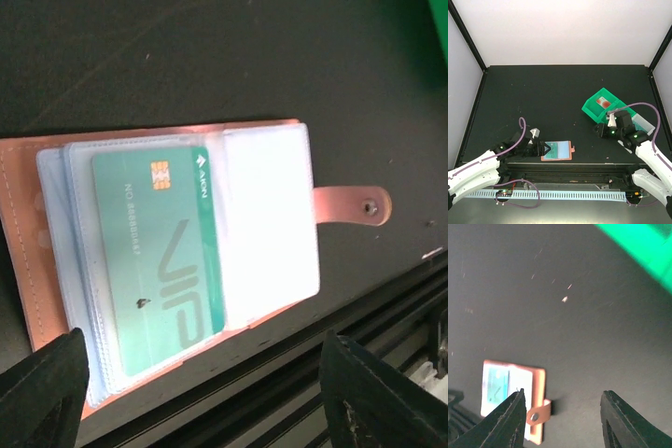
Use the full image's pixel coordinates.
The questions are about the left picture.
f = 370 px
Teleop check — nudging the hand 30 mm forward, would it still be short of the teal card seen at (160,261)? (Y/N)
Y
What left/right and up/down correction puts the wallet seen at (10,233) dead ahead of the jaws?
Left 63 mm / up 18 mm
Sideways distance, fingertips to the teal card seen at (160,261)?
Left 18 mm
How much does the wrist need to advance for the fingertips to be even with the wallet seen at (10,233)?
32 mm
